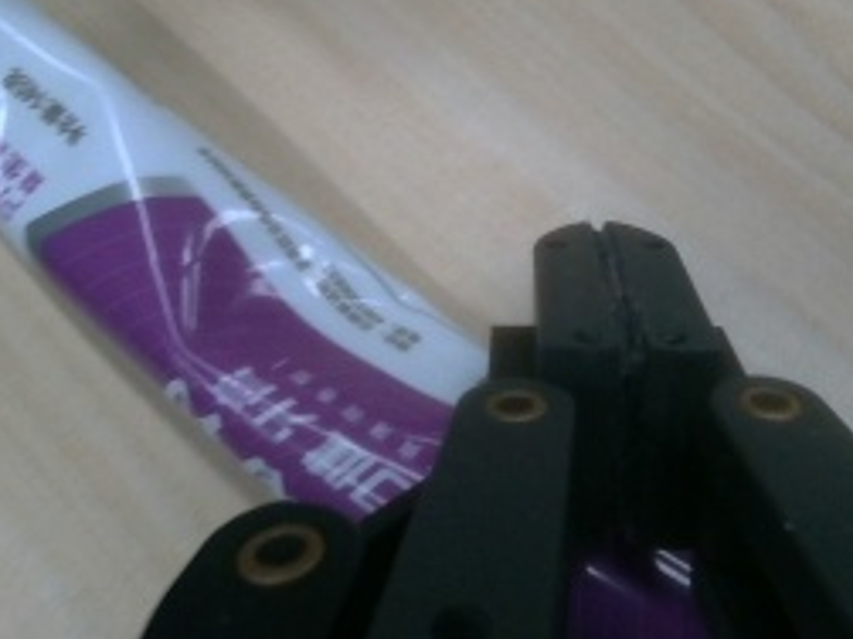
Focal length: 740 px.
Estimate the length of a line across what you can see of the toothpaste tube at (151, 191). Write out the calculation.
Actual size ≈ 2.9 cm
Edge pixels: (72, 297), (195, 134)
Size in the image = √((195 − 72)² + (297 − 134)²) = 204 px
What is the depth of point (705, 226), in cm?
13.4
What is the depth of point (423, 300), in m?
0.12
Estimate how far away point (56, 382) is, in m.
0.13
